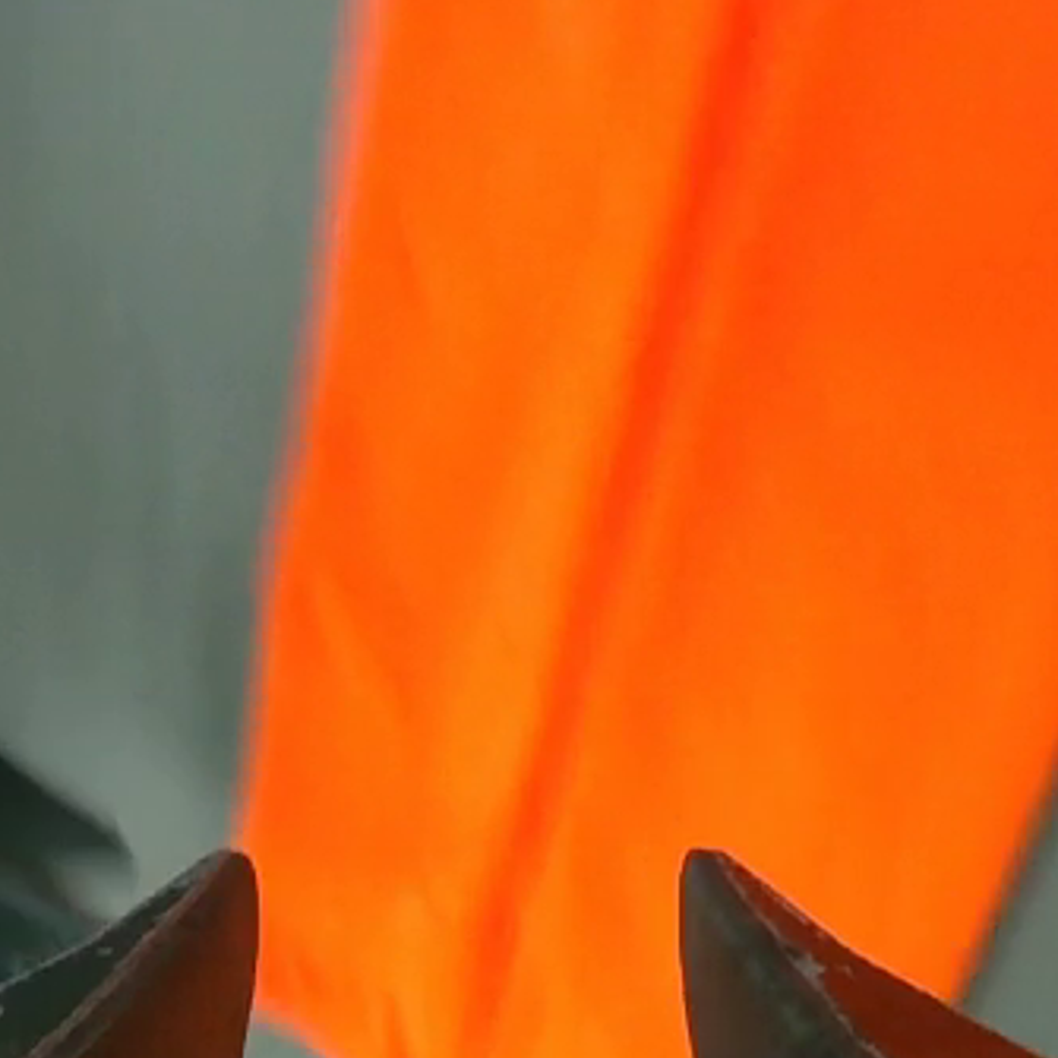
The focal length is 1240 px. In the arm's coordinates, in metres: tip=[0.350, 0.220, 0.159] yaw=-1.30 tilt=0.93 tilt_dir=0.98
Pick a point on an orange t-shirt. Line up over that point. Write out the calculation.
Orange t-shirt: at (750, 510)
Spot straight below the gripper: (917, 693)
Error right in the image: about -0.040 m
Error up in the image: about 0.036 m
Image right, in the arm's axes = (cos(yaw), sin(yaw)) = (cos(-1.30), sin(-1.30)) = (0.267, -0.964)
Image up, in the arm's axes = (-sin(yaw), cos(yaw)) = (0.964, 0.267)
Move = error right * image right + error up * image up = -0.040 * (0.267, -0.964) + 0.036 * (0.964, 0.267) = (0.024, 0.048) m
New position = tip + move = (0.350, 0.220) + (0.024, 0.048) = (0.374, 0.268) m
Distance to move = sqrt(0.024^2 + 0.048^2) = 0.054 m
Lined up already (within 0.02 m)? 0.054 >= 0.02, so no
